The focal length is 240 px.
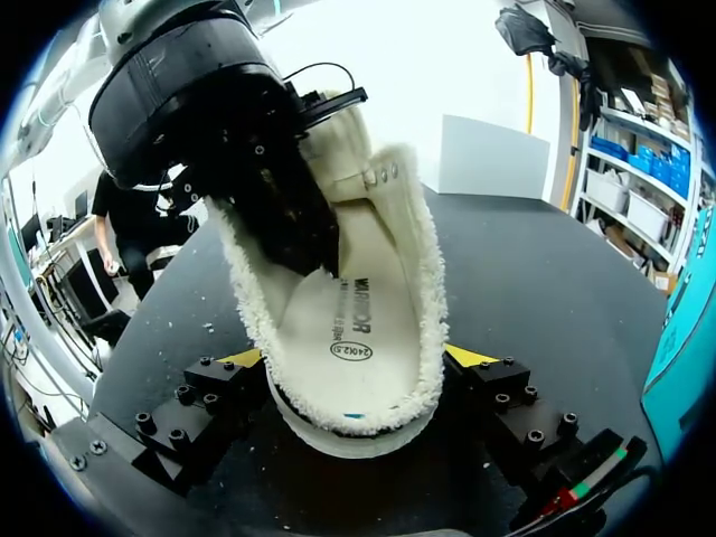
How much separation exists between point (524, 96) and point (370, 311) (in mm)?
1701

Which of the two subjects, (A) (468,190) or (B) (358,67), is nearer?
(A) (468,190)

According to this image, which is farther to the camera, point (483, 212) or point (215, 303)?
point (483, 212)

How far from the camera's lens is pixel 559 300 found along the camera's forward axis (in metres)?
0.148

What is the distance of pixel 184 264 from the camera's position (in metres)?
0.208

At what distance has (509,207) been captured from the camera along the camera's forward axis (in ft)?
1.111

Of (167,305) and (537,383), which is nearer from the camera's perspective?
(537,383)

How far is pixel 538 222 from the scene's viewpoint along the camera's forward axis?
293 mm

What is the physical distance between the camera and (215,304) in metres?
0.157

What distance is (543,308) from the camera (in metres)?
0.144

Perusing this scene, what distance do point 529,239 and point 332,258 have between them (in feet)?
0.827

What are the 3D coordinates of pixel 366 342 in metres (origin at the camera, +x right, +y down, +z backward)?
(0.003, 0.033, -0.098)

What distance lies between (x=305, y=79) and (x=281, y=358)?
1.563 metres

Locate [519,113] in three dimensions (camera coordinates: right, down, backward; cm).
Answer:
(102.0, -97.1, -100.6)

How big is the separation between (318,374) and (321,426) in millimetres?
22

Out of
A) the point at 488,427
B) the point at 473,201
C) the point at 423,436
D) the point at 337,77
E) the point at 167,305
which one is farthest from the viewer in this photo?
the point at 337,77

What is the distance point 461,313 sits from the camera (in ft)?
0.488

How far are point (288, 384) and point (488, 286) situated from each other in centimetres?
16.4

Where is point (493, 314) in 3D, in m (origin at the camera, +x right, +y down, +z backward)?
(0.095, 0.034, -0.145)

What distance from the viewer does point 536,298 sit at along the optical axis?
154 mm

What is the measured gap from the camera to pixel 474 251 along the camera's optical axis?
0.719 feet

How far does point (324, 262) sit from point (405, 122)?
1567mm

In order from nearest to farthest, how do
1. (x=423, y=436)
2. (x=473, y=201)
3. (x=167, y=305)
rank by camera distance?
(x=423, y=436) → (x=167, y=305) → (x=473, y=201)
